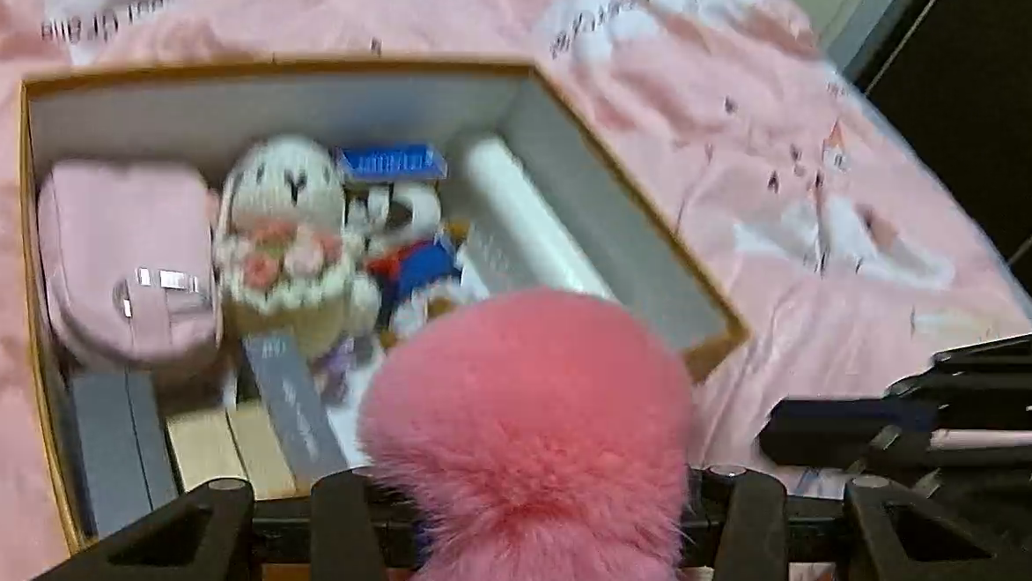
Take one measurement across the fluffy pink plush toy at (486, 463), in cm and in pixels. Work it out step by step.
Real size ≈ 5.2 cm
Opposite edges: (373, 472), (686, 449)
Size in the image = √((686 − 373)² + (472 − 449)²) = 314 px
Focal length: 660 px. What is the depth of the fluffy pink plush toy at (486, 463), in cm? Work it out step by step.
Distance from the camera = focal length × real size / size in the image = 660 × 5.2 / 314 = 10.9 cm
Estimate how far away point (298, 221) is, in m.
0.29
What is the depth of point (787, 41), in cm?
78.2
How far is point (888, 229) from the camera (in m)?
0.52
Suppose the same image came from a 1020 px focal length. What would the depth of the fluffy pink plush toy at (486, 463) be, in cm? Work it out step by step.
Distance from the camera = focal length × real size / size in the image = 1020 × 5.2 / 314 = 16.9 cm
